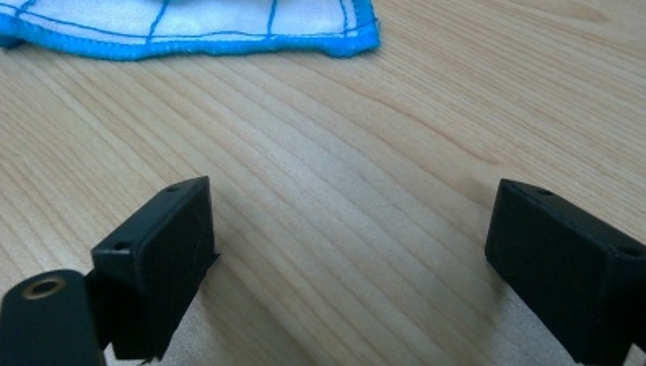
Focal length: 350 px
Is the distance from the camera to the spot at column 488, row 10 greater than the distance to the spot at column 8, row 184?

Yes.

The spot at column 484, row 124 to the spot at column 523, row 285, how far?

63 mm.

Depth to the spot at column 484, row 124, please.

123 mm.

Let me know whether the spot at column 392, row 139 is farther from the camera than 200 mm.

No.

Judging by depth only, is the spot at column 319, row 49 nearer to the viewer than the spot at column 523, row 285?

No.

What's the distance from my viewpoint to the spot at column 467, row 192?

111 mm.

